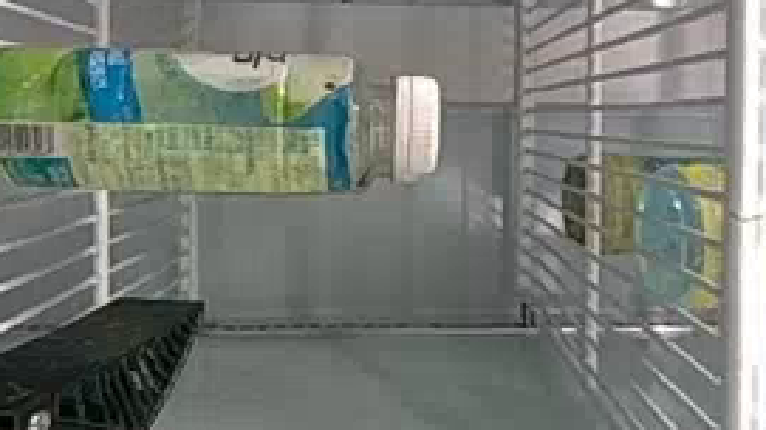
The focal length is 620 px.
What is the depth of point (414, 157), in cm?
24.5
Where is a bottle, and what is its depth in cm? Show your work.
Location: (77, 117)
Endpoints: (195, 189), (199, 54)
Size in the image = sqrt((199 - 195)**2 + (189 - 54)**2) = 135 px
Actual size ~ 5.3 cm
Depth = focal length * actual size / size in the image = 620 * 5.3 / 135 = 24.3 cm
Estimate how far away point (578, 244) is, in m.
0.379
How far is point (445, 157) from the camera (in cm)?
53.8
